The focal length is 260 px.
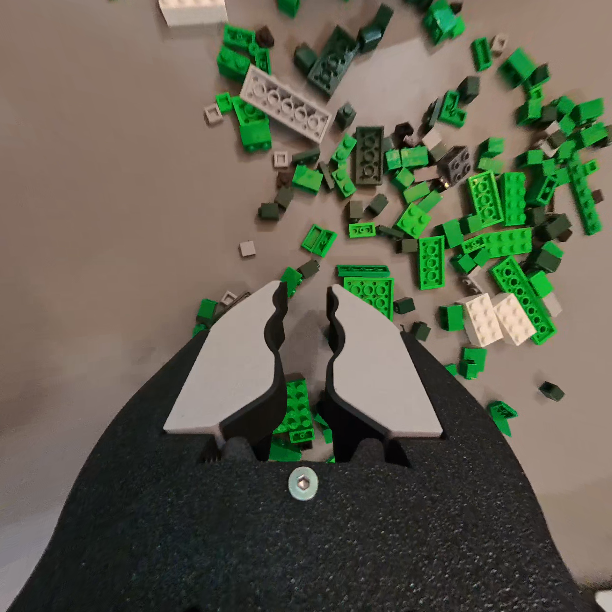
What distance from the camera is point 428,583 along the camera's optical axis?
0.038 m

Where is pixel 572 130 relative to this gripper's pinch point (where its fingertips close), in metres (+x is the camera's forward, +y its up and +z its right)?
(0.020, 0.102, 0.169)

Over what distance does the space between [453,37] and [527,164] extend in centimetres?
8.7

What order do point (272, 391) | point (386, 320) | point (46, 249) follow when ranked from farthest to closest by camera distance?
point (46, 249)
point (386, 320)
point (272, 391)

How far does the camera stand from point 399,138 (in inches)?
6.10

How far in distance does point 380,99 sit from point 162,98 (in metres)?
0.124

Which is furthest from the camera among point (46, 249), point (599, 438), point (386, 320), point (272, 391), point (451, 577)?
point (599, 438)

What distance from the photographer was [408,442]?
0.199ft

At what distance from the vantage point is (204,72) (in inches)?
5.57

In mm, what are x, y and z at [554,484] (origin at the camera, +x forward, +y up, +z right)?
(195, -136, 188)

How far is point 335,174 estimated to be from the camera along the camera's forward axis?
0.148 metres

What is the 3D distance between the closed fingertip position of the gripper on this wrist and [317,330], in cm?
3.4

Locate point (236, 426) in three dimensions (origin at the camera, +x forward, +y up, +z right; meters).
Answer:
(0.064, -0.030, -0.017)

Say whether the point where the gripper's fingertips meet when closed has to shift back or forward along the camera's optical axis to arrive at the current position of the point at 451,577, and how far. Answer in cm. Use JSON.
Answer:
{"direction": "back", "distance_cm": 10.4}

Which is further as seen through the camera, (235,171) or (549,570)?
(235,171)

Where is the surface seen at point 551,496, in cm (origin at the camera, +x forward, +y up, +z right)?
(19.6, -14.6, 18.7)

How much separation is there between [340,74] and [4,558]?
1.171ft

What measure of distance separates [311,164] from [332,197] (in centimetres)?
2.2

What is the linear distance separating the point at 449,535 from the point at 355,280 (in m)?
0.129

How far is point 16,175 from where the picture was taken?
0.138 meters

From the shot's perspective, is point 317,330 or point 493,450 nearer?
point 493,450

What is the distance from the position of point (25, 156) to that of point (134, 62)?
0.254 feet

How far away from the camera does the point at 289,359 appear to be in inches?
6.50

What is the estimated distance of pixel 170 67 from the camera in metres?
0.140

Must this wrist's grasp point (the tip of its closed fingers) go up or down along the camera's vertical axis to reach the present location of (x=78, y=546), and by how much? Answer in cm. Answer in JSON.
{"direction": "down", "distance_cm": 5.1}

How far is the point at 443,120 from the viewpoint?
6.15 inches
